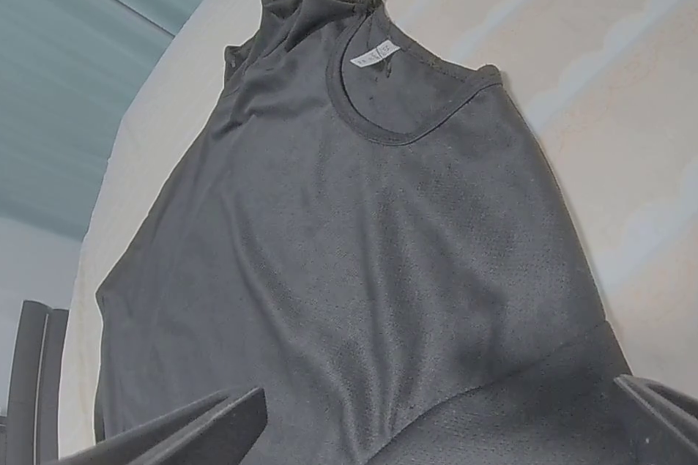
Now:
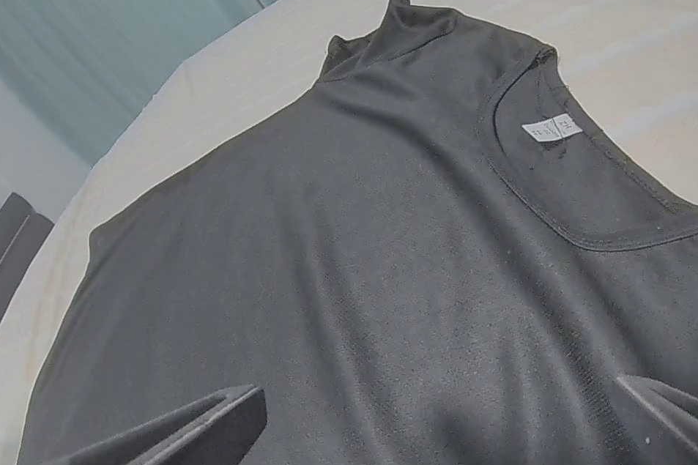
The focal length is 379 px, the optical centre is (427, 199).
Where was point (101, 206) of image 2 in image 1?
[97, 278]
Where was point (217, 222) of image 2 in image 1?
[179, 258]
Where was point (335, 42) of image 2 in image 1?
[230, 52]
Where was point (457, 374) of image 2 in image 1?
[349, 321]
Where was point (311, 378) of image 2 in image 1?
[263, 358]
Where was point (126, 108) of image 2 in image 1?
[91, 178]
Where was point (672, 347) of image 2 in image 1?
[496, 253]
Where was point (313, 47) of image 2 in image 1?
[216, 66]
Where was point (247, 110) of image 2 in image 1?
[179, 147]
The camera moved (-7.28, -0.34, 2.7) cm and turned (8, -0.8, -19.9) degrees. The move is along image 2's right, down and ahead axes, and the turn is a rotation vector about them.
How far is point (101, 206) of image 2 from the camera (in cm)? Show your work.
Match in image 1: (97, 278)
Lens distortion: too large to triangulate
Estimated depth ≈ 55.7 cm
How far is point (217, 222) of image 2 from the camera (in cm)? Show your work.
Match in image 1: (179, 258)
Lens distortion: too large to triangulate
Estimated depth ≈ 31.3 cm
